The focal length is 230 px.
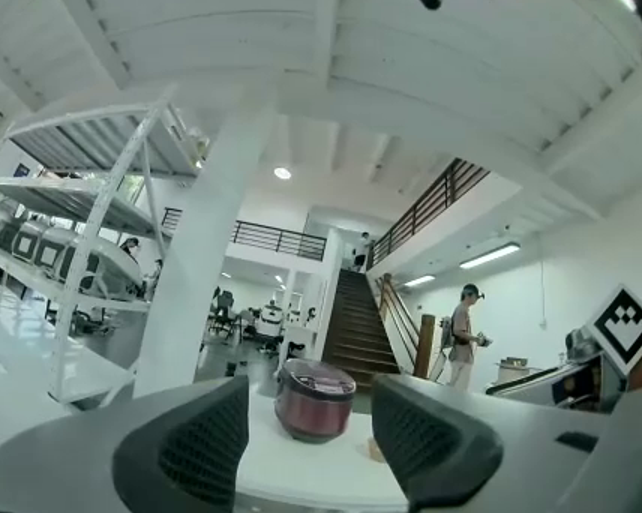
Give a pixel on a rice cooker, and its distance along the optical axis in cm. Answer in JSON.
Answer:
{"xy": [315, 398], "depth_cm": 57.7}

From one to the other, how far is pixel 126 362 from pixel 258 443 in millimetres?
2552

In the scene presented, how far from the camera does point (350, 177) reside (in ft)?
26.120

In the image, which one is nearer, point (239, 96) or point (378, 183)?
point (239, 96)

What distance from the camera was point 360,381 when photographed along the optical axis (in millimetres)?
2913

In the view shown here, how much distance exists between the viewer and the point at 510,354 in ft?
8.298

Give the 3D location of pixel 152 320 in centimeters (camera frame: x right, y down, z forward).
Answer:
(-80.5, 29.8, 89.4)

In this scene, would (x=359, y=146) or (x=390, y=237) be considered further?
(x=359, y=146)

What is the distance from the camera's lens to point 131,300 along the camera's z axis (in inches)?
35.54

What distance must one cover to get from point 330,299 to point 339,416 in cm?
235.2

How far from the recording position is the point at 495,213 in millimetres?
2203

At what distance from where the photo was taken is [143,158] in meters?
0.740

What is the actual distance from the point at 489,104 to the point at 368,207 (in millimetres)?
6484

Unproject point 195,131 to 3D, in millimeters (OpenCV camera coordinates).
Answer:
(-3486, -3593, 5445)

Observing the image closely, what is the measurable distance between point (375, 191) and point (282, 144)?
3.581 m

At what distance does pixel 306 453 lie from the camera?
0.526 m

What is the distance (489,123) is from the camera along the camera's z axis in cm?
145.9

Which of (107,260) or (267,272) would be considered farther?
(267,272)
